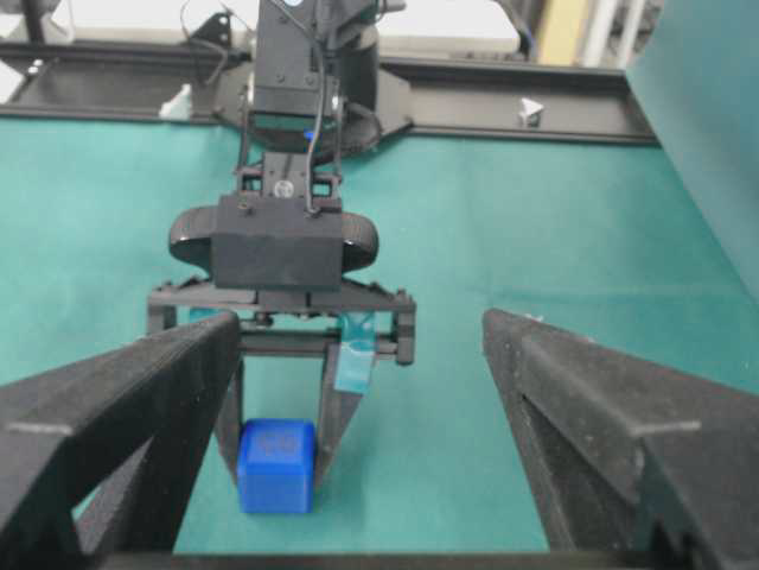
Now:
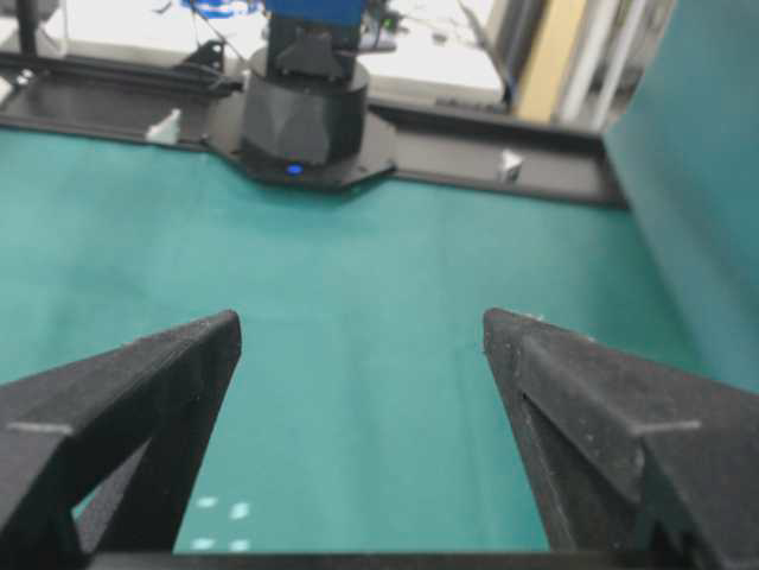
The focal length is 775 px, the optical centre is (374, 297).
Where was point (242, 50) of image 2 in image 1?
[248, 20]
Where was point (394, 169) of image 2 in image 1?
[412, 125]
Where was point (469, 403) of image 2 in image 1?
hidden
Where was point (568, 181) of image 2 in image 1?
[593, 122]
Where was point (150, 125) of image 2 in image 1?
[162, 103]
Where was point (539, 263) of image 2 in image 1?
[568, 207]
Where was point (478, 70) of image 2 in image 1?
[493, 22]
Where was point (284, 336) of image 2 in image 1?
hidden
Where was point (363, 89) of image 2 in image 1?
[372, 47]
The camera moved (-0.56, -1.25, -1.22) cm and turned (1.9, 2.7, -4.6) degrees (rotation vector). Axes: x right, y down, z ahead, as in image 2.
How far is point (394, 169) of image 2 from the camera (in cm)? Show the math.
In image 1: (412, 125)
Lens distortion: small
Corrected for the turn = (412, 125) rotated by (-1.9, -2.7, 4.6) degrees = (388, 154)
Shift in y = 154 - 169 = -15 px
Pixels from centre = 154 - 297 = -143 px
Depth = (focal length * move down - pixels from centre * move ahead) / shift = (775 * (-1.25) - (-143) * (-1.22)) / (-15) = (-968.75 - 174.46) / (-15) = -1143.21 / (-15) = 76.2 cm
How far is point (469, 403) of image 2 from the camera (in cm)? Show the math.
In image 1: hidden, so can't triangulate
Estimated depth ~ 56.2 cm
